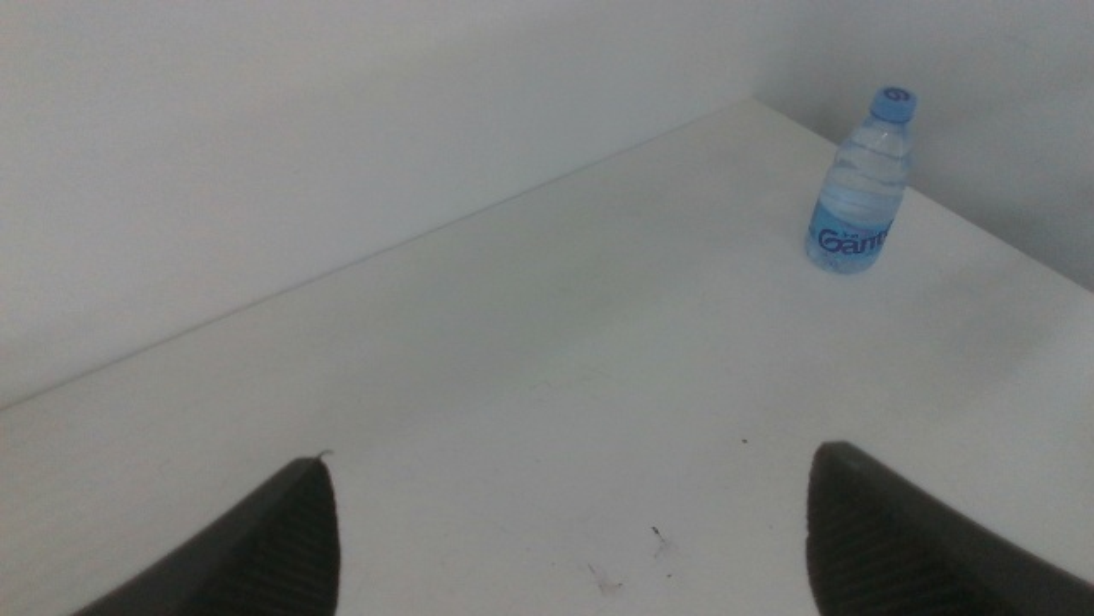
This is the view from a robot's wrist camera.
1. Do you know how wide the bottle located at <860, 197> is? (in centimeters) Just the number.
5.9
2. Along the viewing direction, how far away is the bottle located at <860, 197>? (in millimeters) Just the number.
618
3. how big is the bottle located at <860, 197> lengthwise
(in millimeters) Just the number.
162
